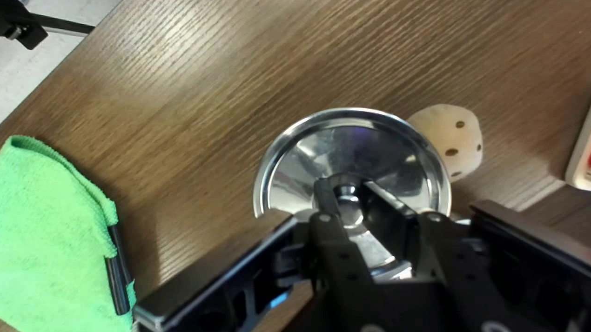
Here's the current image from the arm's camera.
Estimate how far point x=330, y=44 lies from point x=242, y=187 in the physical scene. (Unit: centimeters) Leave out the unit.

11.7

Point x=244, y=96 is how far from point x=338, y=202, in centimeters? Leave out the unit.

10.9

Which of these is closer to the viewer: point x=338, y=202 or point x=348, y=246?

point x=348, y=246

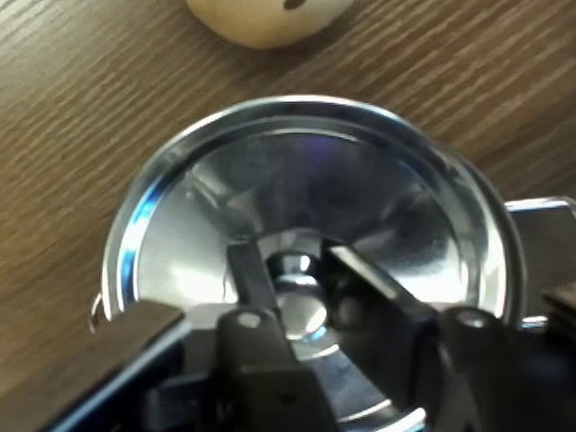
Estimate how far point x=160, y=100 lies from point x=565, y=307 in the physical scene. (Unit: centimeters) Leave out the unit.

13.5

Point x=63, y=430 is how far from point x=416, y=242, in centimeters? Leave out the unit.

11.3

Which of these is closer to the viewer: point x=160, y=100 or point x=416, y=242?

point x=416, y=242

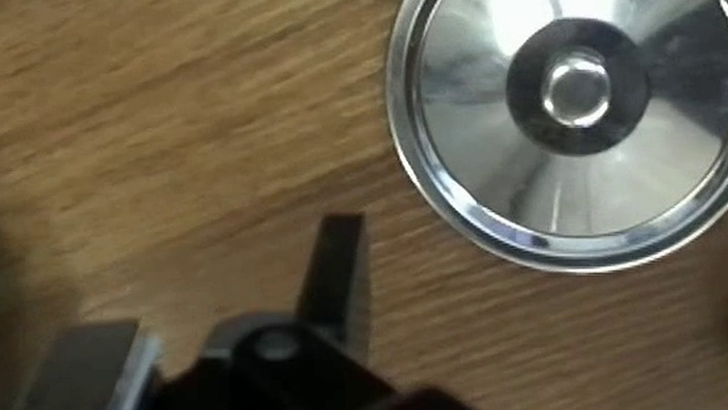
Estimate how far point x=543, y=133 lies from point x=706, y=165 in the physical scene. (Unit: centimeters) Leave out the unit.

4.2

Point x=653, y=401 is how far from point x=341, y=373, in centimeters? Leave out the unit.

17.6

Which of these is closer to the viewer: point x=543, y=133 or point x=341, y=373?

point x=341, y=373

